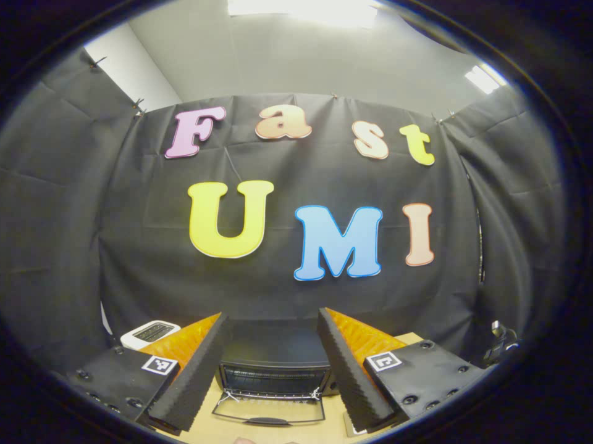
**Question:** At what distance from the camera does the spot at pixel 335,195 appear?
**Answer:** 785 mm

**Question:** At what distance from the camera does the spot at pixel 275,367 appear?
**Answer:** 331 mm

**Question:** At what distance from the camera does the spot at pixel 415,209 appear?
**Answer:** 806 mm

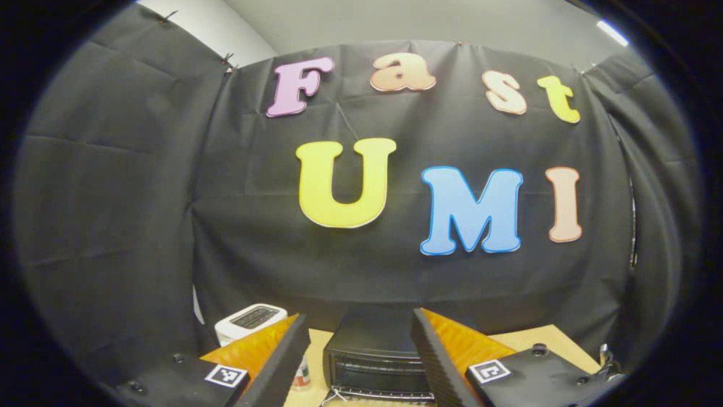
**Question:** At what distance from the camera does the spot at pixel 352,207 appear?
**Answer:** 760 mm

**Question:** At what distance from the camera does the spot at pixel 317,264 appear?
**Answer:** 769 mm

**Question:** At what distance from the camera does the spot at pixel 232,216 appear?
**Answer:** 834 mm

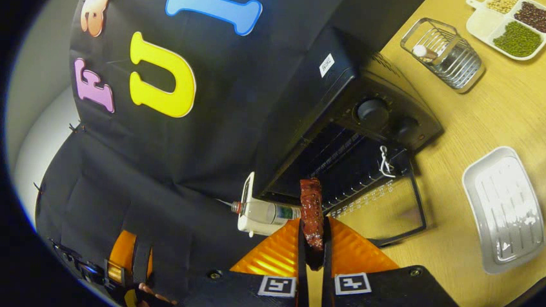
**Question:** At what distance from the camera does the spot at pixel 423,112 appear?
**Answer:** 212 mm

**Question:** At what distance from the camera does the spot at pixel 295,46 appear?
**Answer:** 458 mm

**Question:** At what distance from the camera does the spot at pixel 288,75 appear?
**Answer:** 531 mm

